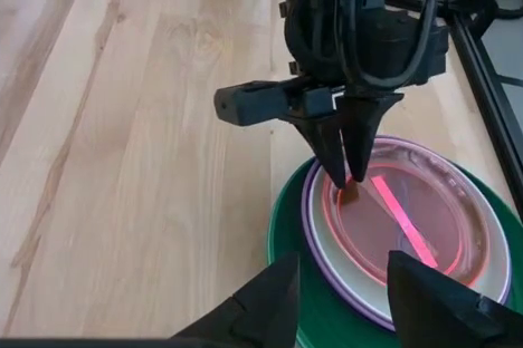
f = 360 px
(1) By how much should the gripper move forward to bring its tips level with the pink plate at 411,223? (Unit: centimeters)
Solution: I'd say 19.7 centimeters.
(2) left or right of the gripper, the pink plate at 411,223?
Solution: Confirmed: right.
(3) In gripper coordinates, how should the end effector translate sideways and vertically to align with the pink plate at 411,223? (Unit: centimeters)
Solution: It's 8.2 centimeters to the right and 7.4 centimeters down.
